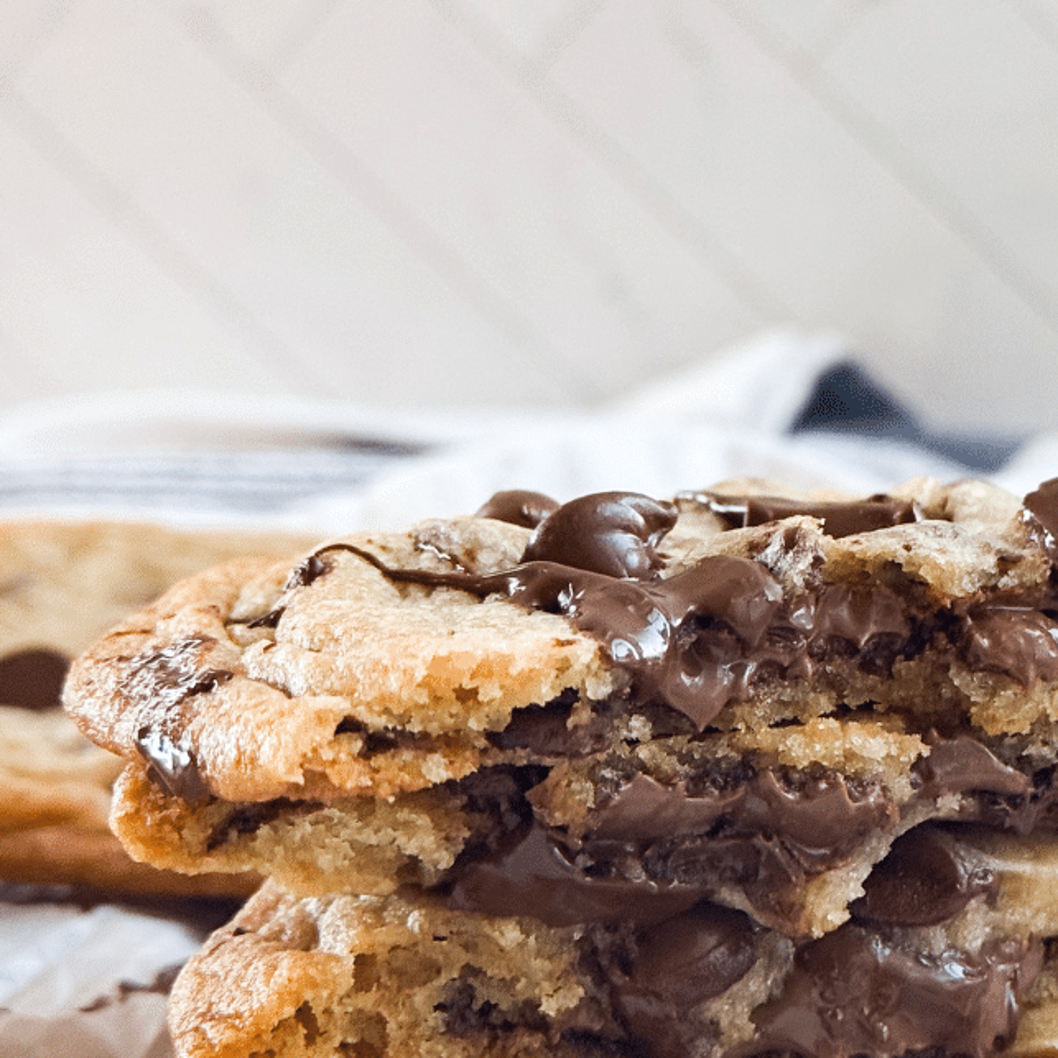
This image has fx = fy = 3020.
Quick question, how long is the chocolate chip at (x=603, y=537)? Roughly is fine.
close to 1 centimetre
